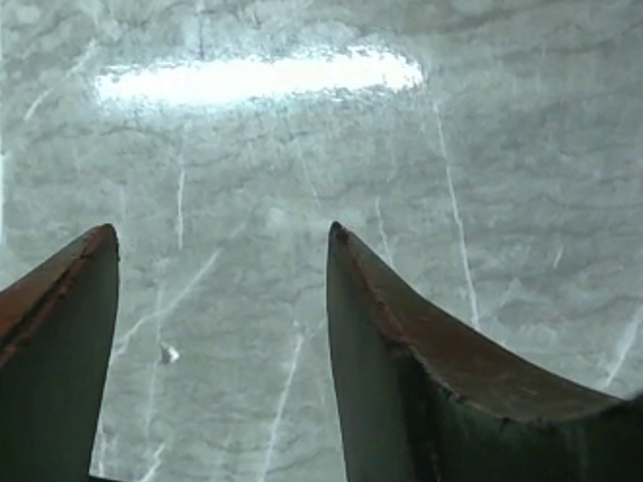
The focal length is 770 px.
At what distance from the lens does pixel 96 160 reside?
25.7 centimetres

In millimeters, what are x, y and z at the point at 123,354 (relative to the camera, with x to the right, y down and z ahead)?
(-78, 44, 300)

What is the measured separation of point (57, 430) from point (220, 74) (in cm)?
14.4

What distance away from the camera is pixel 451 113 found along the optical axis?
20.9cm

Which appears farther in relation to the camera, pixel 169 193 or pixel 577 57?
pixel 169 193

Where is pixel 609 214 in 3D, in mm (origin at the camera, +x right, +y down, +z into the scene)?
(75, -8, 210)

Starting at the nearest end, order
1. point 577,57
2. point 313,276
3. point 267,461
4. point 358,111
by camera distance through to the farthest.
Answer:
point 577,57 → point 358,111 → point 313,276 → point 267,461

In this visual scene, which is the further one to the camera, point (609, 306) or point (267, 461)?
point (267, 461)

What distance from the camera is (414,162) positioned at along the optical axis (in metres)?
0.220

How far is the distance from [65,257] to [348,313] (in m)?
0.047

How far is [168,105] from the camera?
23.7 centimetres

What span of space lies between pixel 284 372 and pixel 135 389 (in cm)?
7.0

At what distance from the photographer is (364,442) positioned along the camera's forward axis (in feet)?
0.334

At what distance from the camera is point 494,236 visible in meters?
0.223

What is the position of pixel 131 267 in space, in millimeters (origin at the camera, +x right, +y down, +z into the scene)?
(-70, 9, 277)

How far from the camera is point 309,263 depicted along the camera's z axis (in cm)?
24.9

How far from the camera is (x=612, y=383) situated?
0.771 ft

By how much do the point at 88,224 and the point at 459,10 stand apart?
0.153 m

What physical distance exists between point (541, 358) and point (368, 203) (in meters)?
0.069

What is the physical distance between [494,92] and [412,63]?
23 millimetres

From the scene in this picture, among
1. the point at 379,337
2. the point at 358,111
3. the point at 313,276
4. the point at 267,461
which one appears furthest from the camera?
the point at 267,461

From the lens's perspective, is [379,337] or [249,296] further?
[249,296]

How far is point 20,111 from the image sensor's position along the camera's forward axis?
258 mm
